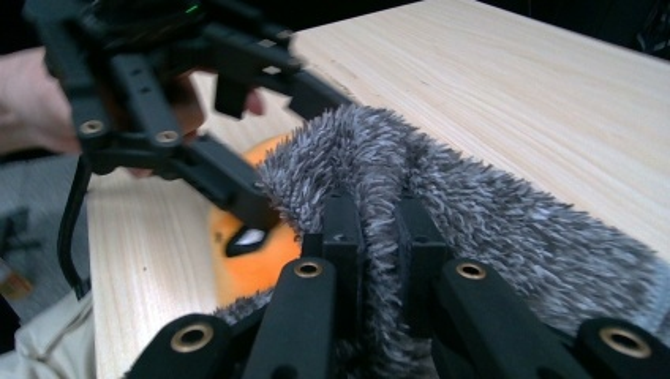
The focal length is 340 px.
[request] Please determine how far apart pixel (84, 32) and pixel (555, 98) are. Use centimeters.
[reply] Around 39.0 cm.
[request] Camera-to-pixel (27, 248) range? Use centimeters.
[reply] Roughly 112.9 cm from the viewpoint.
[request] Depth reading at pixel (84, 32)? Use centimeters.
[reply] Its depth is about 13.9 cm.
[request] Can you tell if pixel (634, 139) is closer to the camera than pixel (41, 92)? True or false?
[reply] false
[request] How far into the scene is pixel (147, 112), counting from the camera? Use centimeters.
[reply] 13.0 cm from the camera.
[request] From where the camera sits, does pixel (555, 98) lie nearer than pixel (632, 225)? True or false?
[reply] false
